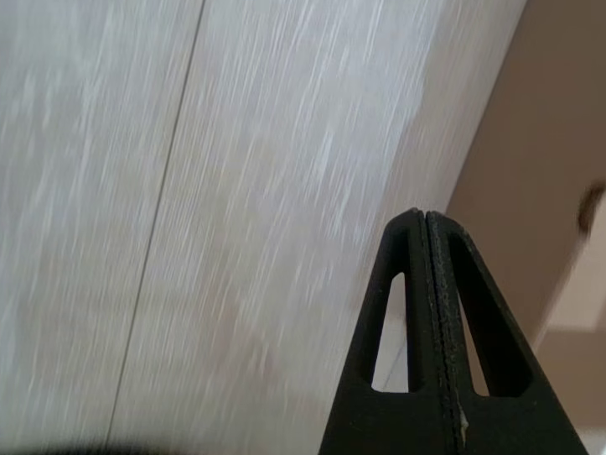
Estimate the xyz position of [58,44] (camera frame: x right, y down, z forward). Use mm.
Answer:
(-116, -88, 282)

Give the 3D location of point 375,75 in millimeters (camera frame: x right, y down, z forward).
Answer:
(45, -92, 331)

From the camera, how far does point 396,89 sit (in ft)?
1.111

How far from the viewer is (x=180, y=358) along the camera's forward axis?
37.5cm

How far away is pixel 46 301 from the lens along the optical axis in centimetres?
33.2

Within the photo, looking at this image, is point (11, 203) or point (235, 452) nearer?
point (11, 203)

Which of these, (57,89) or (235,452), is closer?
(57,89)

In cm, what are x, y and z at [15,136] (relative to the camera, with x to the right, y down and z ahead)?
(-14.1, -4.5, 29.3)

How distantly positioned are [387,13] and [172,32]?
12.1cm

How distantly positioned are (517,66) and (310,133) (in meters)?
0.138

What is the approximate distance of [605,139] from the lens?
0.258 meters

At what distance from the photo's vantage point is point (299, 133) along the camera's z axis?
1.094 feet

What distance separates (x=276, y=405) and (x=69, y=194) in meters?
0.214

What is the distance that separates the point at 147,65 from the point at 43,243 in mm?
114

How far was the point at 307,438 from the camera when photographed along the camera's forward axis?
441 millimetres

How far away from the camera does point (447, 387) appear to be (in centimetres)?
7.9

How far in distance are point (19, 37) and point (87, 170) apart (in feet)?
0.228

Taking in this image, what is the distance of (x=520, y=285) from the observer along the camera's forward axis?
0.301 m

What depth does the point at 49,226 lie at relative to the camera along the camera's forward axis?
0.316 m

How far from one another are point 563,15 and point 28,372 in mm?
381
